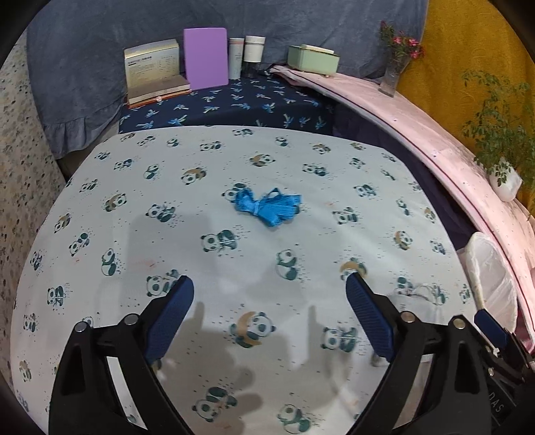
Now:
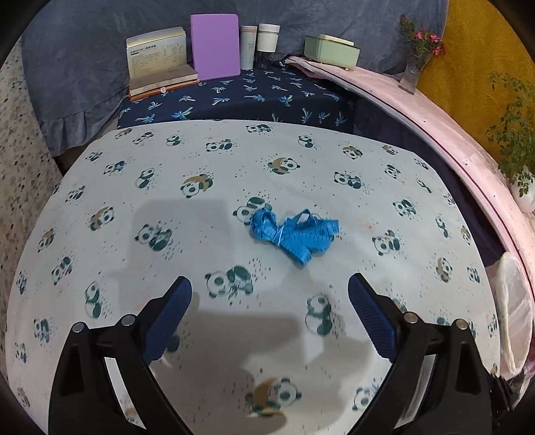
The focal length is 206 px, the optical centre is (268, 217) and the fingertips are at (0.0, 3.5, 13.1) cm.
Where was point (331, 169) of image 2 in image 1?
[301, 162]
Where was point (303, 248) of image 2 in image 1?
[273, 215]
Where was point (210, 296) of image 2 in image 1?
[204, 251]
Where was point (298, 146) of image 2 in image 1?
[274, 145]
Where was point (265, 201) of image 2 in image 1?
[246, 186]
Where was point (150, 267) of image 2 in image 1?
[158, 233]
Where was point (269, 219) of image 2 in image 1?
[248, 195]
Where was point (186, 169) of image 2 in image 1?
[184, 164]
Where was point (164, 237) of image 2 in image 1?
[169, 212]
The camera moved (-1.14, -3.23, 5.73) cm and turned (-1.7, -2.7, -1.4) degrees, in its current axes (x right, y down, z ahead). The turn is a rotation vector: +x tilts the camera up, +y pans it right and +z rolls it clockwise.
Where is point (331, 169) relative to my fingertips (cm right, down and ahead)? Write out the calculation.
In image 1: (301, 162)
Lens distortion: too large to triangulate
Depth by eye ≈ 24.0 cm
Right of the camera ≈ 7.7 cm
Down from the camera ≈ -5.9 cm
Offset = (right, down, depth) − fingertips = (7.7, -5.9, 24.0) − (0.0, 3.5, 13.1) = (7.7, -9.4, 10.9) cm
Would the fingertips close on that exact spot? no
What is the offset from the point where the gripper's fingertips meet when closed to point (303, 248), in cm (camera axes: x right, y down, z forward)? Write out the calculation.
In image 1: (273, 215)
Lens distortion: small
Without the rotation = (273, 215) rotated by (1.7, 2.7, 1.4) degrees = (283, 209)
Parallax in y = 209 − 248 = -39 px
Pixels from centre = 209 − 217 = -8 px
Depth = (focal length × move down − pixels from centre × move ahead) ÷ parallax = (206 × (-3.23) − (-8) × 5.73) ÷ (-39) = (-665.38 − (-45.84)) ÷ (-39) = -619.54 ÷ (-39) = 15.9 cm
Right of the camera = (x − centre x) × depth ÷ focal length = (303 − 268) × 15.9 ÷ 206 = 2.7 cm
Down from the camera = (y − centre y) × depth ÷ focal length = (248 − 217) × 15.9 ÷ 206 = 2.4 cm
Offset = (right, down, depth) − fingertips = (2.7, 2.4, 15.9) − (0.0, 3.5, 13.1) = (2.7, -1.1, 2.8) cm
Would the fingertips close on that exact spot? no
